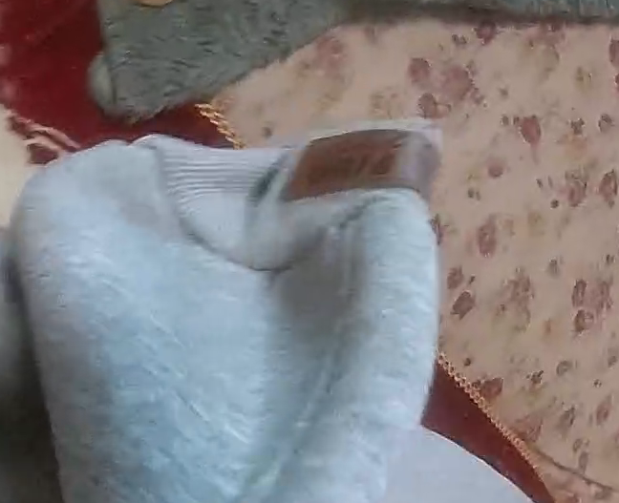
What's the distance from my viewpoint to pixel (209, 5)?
0.364 m
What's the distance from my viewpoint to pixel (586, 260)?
0.538 m
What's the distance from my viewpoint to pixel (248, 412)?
0.102 m
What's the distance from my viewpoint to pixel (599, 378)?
0.570 m
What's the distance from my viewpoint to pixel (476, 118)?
0.479 m
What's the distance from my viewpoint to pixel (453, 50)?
0.469 m
